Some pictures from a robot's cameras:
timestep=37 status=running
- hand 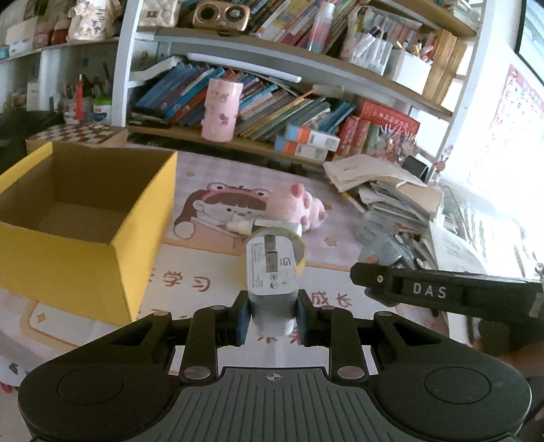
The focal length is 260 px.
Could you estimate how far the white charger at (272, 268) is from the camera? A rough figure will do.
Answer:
Along the camera's viewing axis, the white charger at (272, 268) is 12 cm out.
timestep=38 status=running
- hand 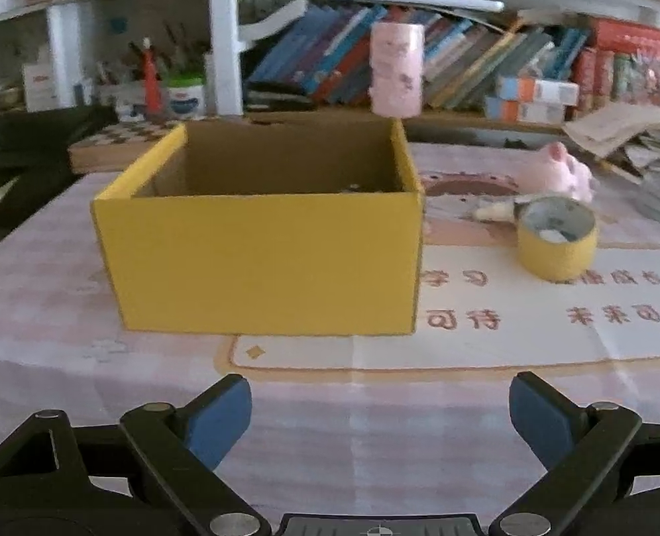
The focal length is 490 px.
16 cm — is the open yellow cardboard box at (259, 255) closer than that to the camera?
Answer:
nope
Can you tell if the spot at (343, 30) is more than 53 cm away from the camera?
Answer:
yep
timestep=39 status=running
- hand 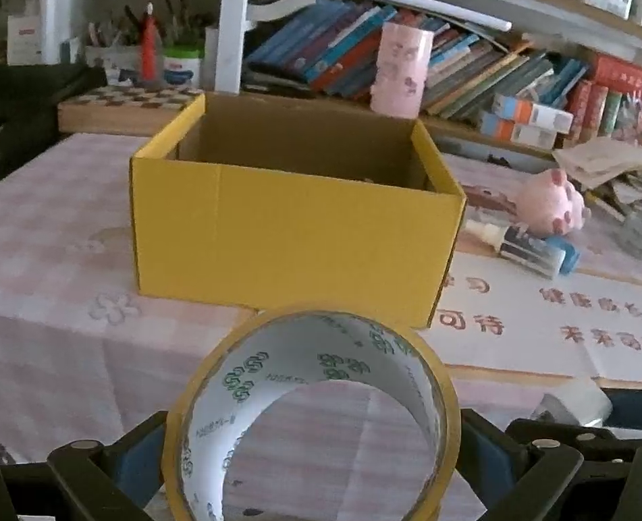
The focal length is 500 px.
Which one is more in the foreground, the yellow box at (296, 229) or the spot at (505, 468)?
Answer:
Looking at the yellow box at (296, 229) and the spot at (505, 468), what sits nearer the lens is the spot at (505, 468).
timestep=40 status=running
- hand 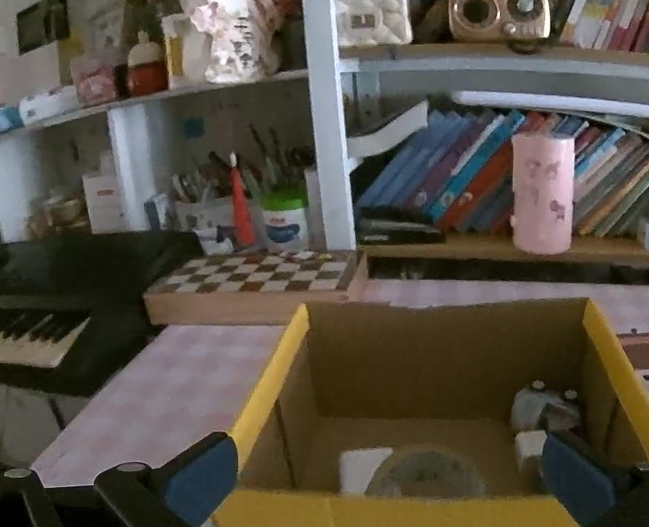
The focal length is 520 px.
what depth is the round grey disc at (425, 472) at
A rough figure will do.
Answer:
From the viewpoint of this photo, the round grey disc at (425, 472) is 29 cm away.
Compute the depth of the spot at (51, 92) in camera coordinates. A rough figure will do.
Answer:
The range from the camera to the spot at (51, 92) is 92 cm.
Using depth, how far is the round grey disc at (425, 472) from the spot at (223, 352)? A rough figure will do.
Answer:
The spot at (223, 352) lies at a distance from the round grey disc at (425, 472) of about 36 cm.
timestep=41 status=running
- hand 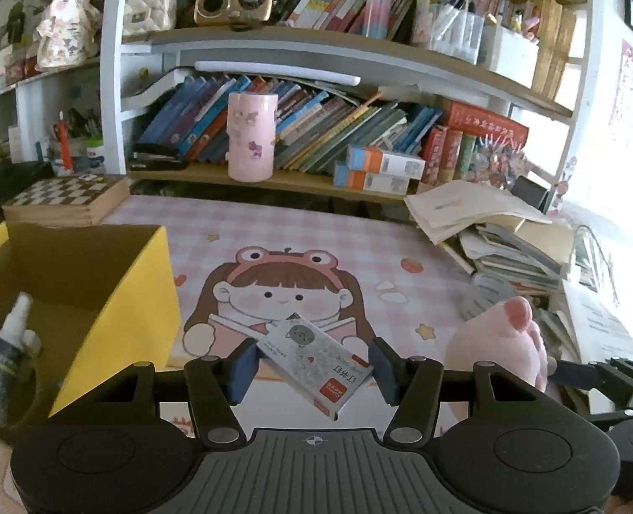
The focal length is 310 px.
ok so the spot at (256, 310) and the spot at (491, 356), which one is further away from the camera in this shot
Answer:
Seen from the camera, of the spot at (256, 310) and the spot at (491, 356) the further one is the spot at (256, 310).
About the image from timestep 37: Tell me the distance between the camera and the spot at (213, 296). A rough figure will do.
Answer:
The camera is separated from the spot at (213, 296) by 31 cm.
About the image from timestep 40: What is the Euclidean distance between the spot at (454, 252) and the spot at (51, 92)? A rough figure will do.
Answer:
The vector from the spot at (454, 252) to the spot at (51, 92) has a length of 85 cm.
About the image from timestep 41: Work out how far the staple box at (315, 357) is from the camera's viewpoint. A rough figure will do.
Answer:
The photo places the staple box at (315, 357) at a depth of 14 cm.
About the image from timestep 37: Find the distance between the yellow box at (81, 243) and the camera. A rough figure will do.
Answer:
Along the camera's viewing axis, the yellow box at (81, 243) is 17 cm out.
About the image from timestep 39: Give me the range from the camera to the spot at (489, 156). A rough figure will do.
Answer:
The distance between the lens and the spot at (489, 156) is 90 cm.
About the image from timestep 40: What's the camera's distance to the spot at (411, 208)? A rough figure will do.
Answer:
The photo places the spot at (411, 208) at a depth of 80 cm.
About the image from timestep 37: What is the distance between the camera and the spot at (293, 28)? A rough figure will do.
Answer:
The distance between the camera and the spot at (293, 28) comes out to 57 cm.
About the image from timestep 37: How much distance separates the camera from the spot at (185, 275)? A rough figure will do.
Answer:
The spot at (185, 275) appears at a camera distance of 32 cm.
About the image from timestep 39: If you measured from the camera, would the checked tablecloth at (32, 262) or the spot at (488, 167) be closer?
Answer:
Comparing the checked tablecloth at (32, 262) with the spot at (488, 167), the nearer to the camera is the checked tablecloth at (32, 262).
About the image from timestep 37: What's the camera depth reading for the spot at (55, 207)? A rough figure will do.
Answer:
The camera is separated from the spot at (55, 207) by 35 cm.
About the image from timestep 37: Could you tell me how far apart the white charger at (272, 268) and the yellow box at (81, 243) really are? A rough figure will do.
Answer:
Taking depth into account, the white charger at (272, 268) and the yellow box at (81, 243) are 16 cm apart.
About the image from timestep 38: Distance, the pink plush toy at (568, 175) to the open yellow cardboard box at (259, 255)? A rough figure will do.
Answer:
From the pink plush toy at (568, 175) to the open yellow cardboard box at (259, 255) it is 38 cm.
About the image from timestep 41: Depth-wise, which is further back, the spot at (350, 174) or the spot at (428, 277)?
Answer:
Comparing the spot at (428, 277) and the spot at (350, 174), the more distant object is the spot at (350, 174).
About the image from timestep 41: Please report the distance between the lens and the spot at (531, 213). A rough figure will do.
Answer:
By my estimate, the spot at (531, 213) is 44 cm from the camera.
